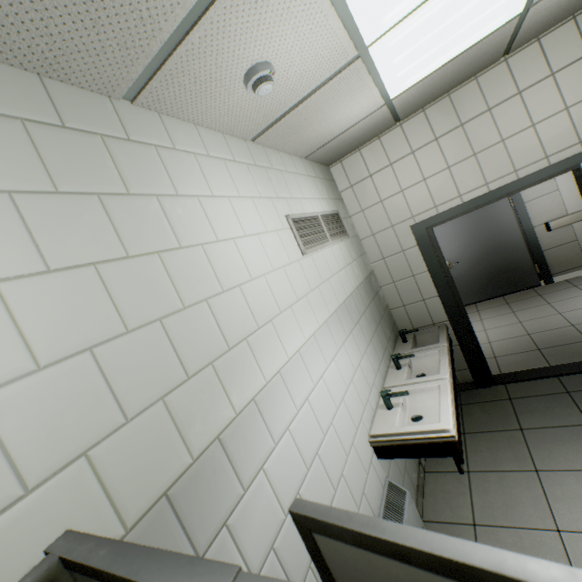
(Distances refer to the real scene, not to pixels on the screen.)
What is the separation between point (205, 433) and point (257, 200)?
56.6 inches

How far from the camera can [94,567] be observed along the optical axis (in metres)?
0.53

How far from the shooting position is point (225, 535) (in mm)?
1012

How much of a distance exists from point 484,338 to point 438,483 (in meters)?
2.89

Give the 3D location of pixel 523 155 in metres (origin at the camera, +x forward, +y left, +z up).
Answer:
(2.87, -2.29, 1.33)

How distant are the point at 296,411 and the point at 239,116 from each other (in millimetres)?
1758

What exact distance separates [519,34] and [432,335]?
112 inches

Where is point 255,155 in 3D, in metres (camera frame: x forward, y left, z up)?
(2.14, 0.26, 0.99)

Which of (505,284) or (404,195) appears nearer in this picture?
(404,195)

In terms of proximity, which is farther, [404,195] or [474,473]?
[404,195]

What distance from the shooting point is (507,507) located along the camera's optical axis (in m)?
2.20

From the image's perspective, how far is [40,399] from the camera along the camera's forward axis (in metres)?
0.74

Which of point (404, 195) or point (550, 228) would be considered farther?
point (550, 228)

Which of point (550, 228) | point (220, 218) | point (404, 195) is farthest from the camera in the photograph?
point (550, 228)

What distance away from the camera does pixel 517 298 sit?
556cm

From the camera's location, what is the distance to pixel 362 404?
7.33ft

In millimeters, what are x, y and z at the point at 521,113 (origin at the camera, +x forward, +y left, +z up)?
(2793, -2213, 1706)

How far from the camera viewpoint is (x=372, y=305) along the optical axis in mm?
3277

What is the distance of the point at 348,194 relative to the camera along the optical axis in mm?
3686

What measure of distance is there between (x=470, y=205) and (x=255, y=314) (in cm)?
287

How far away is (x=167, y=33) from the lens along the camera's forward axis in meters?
1.07

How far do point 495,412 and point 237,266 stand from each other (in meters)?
3.28

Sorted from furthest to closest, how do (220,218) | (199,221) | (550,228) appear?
1. (550,228)
2. (220,218)
3. (199,221)
